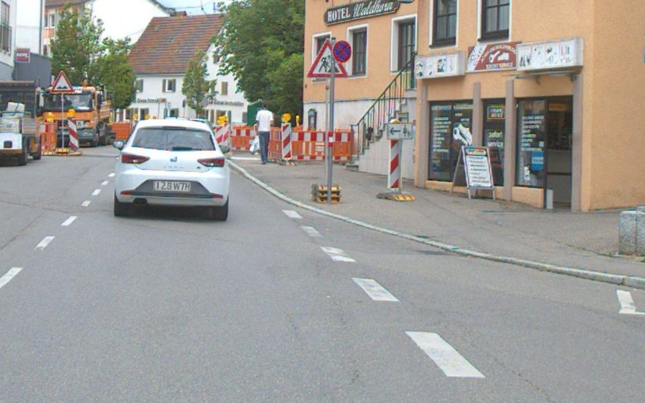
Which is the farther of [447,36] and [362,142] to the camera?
[362,142]

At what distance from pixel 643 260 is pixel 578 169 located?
8.30 meters

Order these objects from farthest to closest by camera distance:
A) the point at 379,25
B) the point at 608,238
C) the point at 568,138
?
the point at 379,25, the point at 568,138, the point at 608,238

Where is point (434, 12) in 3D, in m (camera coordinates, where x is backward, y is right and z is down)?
(-27.38, 2.59, -4.17)

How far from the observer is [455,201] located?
24.0 meters

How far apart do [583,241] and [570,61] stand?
22.8 ft

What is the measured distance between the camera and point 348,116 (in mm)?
38572

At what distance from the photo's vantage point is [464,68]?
25995 millimetres

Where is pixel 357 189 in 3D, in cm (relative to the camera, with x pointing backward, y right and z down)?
(-2708, 80, -27)

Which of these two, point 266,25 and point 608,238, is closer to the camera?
point 608,238

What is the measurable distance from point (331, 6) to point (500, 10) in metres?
15.0

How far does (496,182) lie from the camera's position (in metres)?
28.5

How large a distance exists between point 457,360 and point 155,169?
959 centimetres

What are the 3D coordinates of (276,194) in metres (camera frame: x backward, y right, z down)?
(-25.13, -0.97, -0.14)

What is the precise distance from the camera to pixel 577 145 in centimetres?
2247

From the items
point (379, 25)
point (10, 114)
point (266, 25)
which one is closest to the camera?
point (10, 114)

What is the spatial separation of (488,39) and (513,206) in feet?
12.5

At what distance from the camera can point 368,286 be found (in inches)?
444

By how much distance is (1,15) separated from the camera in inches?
2177

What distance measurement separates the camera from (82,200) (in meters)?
21.2

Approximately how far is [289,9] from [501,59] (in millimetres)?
30324

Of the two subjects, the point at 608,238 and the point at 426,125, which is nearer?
the point at 608,238

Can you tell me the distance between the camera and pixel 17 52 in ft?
197
